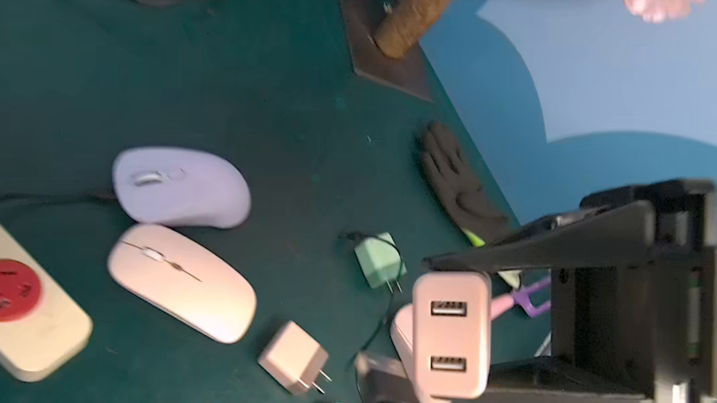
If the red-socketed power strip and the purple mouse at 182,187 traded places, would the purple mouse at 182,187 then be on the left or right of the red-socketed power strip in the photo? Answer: left
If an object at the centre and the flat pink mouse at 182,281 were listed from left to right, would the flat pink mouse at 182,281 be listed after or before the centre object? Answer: before
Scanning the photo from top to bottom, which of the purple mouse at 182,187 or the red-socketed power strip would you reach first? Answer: the purple mouse
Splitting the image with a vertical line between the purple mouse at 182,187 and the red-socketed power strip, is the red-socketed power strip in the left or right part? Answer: left
